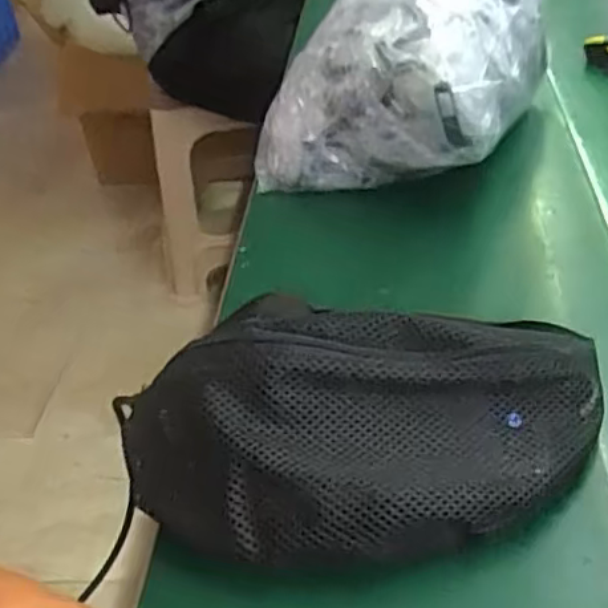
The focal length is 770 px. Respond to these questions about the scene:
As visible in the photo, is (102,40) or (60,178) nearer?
(102,40)

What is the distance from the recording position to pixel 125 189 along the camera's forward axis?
75.65 inches

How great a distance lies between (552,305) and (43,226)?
1.66 meters

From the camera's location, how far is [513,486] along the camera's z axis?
1.283ft

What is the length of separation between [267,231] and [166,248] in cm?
100.4

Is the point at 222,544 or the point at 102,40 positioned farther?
the point at 102,40

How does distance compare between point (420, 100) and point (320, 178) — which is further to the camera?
point (320, 178)

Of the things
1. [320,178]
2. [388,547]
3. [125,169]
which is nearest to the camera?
[388,547]

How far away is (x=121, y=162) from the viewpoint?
75.29 inches

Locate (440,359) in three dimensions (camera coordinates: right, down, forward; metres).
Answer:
(0.075, 0.030, 0.414)

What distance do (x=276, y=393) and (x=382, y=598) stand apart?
0.12 metres

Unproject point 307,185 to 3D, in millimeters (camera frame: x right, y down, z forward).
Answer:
(4, -105, 679)

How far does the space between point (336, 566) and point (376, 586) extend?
22 mm

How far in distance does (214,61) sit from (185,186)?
366mm

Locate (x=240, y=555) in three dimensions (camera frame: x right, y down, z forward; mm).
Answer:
(-30, 126, 394)

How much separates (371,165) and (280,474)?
326mm

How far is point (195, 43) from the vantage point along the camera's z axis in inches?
49.79

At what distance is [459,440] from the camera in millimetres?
400

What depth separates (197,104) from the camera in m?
1.38

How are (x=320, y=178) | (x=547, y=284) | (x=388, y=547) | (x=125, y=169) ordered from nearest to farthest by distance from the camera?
(x=388, y=547) < (x=547, y=284) < (x=320, y=178) < (x=125, y=169)

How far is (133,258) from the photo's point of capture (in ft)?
5.87

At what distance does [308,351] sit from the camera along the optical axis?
16.48 inches

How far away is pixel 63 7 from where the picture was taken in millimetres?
1719
